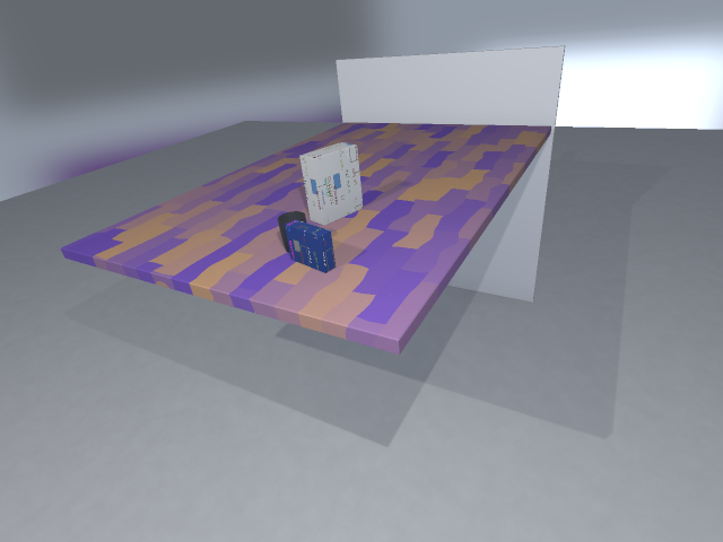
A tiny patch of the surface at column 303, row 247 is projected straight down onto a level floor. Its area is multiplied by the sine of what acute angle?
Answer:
0 degrees
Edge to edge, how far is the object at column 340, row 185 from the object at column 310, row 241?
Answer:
13.9 centimetres
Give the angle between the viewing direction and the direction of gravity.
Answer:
60 degrees
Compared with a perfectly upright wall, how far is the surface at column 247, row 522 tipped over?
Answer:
90 degrees
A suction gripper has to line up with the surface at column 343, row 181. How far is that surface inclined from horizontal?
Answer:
90 degrees
